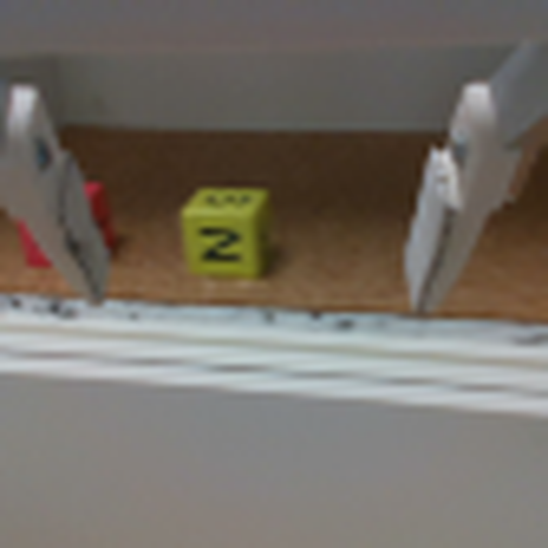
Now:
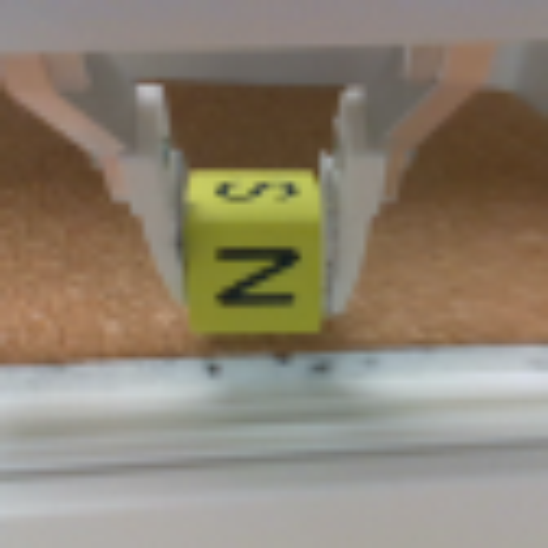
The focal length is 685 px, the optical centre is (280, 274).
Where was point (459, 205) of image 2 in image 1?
[522, 227]
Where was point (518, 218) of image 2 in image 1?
out of view
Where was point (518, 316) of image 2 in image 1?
[514, 307]
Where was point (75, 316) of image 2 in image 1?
[189, 281]
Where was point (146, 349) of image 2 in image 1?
[226, 303]
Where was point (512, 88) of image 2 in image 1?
out of view
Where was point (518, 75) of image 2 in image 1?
out of view
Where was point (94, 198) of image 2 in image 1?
hidden
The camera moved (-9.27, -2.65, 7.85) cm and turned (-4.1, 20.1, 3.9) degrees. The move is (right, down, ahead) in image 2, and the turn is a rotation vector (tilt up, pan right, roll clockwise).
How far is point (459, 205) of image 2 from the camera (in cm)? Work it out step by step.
Match in image 1: (522, 227)
Lens distortion: small
With the camera's turn undone = (522, 227) rotated by (4.1, -20.1, -3.9) degrees = (268, 173)
Shift in x = 268 - 459 = -191 px
Pixels from centre = 268 - 280 = -12 px
Depth = (focal length * move right - pixels from centre * move ahead) / shift = (685 * (-9.27) - (-12) * 7.85) / (-191) = (-6349.95 - (-94.2)) / (-191) = -6255.75 / (-191) = 32.8 cm
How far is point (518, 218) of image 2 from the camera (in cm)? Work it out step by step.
Match in image 1: out of view, so can't triangulate
Estimated depth ~ 31.4 cm
